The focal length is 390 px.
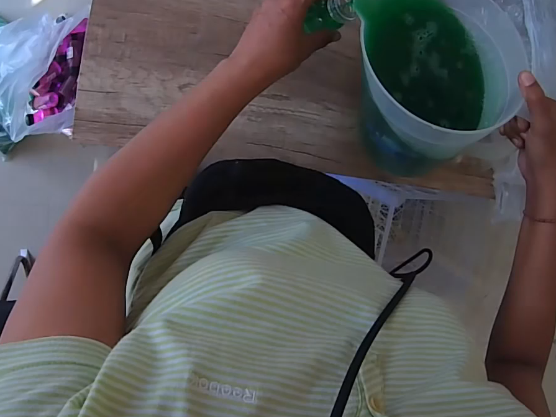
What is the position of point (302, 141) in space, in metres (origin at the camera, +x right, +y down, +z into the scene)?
(0.035, -0.094, 0.538)

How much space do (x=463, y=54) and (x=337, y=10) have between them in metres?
0.16

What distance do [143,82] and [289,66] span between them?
0.676 ft

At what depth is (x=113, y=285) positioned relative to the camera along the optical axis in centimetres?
26.4

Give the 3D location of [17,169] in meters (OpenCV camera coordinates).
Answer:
(-0.836, -0.122, 1.031)

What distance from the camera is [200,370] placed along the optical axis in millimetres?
163

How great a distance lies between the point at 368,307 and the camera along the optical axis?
23.7 cm

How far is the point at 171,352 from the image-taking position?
17.2 cm

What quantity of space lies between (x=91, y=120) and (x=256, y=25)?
0.25 m

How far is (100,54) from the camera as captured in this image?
1.367 feet

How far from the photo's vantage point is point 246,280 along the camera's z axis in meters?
0.21

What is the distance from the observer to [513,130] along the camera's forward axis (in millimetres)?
343

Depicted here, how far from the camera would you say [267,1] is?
0.34 metres

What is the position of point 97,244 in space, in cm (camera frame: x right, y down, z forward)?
(-12.7, 2.6, 25.0)

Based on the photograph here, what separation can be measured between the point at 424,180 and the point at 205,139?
0.43m

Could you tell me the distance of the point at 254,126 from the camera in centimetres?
51.0
